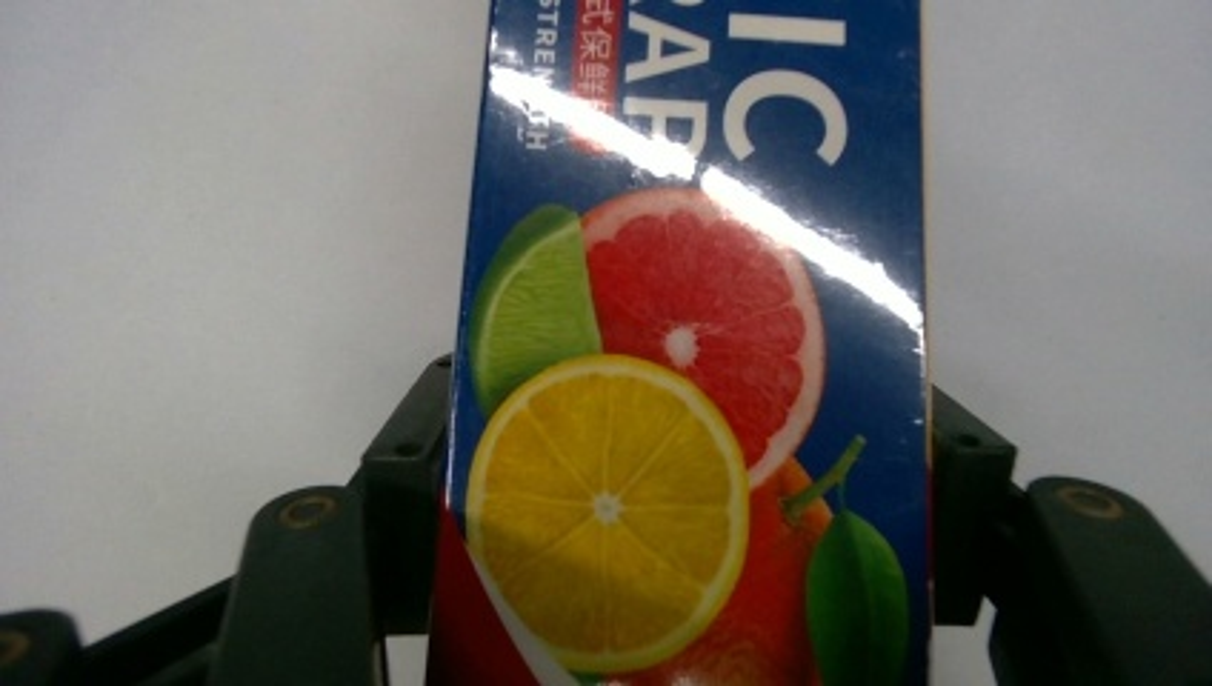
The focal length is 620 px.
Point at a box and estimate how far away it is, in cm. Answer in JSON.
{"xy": [684, 547], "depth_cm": 6.6}
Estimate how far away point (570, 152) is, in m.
0.072
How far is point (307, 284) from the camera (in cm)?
12.1
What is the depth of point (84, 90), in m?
0.125
